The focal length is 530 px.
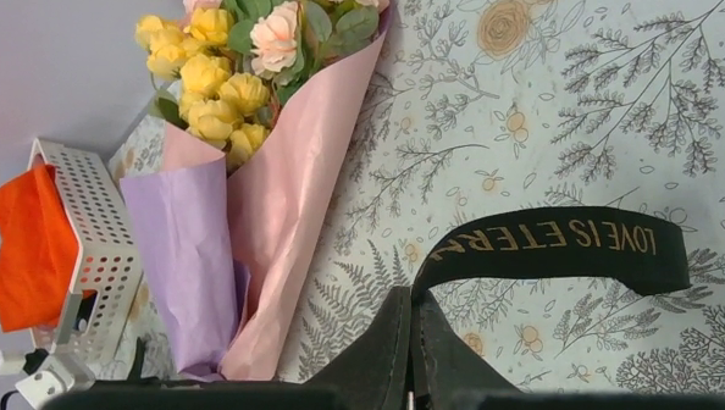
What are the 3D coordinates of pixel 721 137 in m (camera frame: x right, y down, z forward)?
(0.173, -0.033, 0.239)

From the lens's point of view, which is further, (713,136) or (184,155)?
(184,155)

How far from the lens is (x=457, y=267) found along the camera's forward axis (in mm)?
144

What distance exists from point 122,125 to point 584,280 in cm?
72.7

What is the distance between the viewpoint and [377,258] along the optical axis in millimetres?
403

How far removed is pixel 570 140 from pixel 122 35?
0.557 meters

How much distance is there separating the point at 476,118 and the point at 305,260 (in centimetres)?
16.8

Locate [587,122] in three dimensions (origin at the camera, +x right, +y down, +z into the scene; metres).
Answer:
(0.128, -0.047, 0.290)

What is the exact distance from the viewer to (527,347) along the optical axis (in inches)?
11.89

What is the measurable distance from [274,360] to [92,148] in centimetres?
58.5

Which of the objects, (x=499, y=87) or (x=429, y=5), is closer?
(x=499, y=87)

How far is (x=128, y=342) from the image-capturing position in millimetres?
729

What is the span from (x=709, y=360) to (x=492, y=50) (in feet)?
0.732

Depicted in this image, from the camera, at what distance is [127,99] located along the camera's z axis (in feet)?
2.505

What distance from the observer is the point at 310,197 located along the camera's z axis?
1.280 ft

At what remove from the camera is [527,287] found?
0.307m

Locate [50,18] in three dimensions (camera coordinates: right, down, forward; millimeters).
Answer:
(-334, -199, 612)

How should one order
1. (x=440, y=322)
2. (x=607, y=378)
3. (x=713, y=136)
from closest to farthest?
(x=440, y=322), (x=713, y=136), (x=607, y=378)

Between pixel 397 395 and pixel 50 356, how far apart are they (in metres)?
0.511

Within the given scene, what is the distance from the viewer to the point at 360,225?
0.420 meters

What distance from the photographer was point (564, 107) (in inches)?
11.89

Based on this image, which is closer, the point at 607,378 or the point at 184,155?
the point at 607,378

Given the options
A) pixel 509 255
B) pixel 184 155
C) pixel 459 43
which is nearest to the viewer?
pixel 509 255
